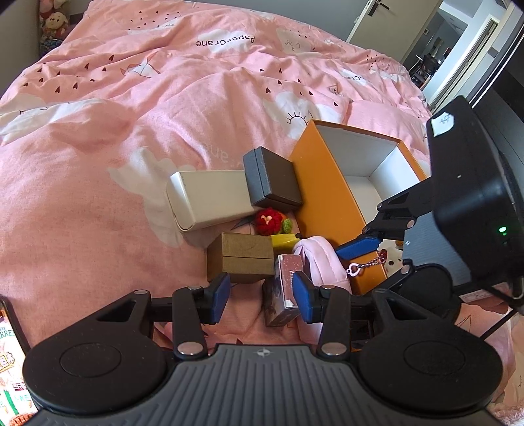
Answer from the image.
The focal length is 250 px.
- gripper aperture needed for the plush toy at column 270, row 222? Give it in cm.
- roughly 4.5 cm
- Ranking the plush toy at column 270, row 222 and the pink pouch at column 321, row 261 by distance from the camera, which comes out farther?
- the plush toy
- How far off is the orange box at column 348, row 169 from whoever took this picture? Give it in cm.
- roughly 43.3 cm
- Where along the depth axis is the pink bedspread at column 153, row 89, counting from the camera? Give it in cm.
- roughly 34.7 cm
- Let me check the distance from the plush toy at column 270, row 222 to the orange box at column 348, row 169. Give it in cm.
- roughly 22.0 cm
